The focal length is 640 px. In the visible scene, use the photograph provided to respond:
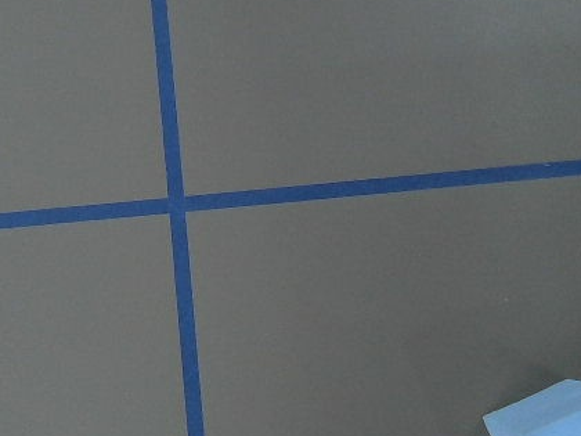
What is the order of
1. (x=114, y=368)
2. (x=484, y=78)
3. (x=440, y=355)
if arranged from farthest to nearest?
(x=484, y=78), (x=440, y=355), (x=114, y=368)

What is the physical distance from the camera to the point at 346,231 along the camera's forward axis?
0.41m

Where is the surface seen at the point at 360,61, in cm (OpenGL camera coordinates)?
(4.4, 10.0, -42.7)

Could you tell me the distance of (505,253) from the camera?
0.42 meters

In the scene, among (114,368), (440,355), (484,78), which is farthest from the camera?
(484,78)

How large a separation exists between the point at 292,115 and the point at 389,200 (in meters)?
0.08

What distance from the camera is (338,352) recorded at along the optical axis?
400mm

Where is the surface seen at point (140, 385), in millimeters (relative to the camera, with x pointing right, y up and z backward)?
(-92, -103, -383)

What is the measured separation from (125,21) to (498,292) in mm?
293

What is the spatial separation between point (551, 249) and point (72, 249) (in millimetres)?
302

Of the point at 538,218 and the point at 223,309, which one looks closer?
the point at 223,309

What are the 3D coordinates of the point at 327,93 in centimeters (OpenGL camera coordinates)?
(2.3, 7.9, -42.1)

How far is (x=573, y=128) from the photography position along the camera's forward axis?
0.44 m

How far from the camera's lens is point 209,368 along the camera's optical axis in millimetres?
389

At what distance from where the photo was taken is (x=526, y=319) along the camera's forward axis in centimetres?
41.6

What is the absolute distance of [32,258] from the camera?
1.264 ft

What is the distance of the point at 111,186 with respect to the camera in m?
0.40

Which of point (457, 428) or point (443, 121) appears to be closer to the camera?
point (457, 428)

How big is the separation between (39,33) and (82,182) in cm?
10.0

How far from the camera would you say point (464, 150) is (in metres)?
0.43

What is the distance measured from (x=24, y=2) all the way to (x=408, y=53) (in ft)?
0.82

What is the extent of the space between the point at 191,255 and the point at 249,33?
148mm

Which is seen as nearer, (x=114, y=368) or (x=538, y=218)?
(x=114, y=368)
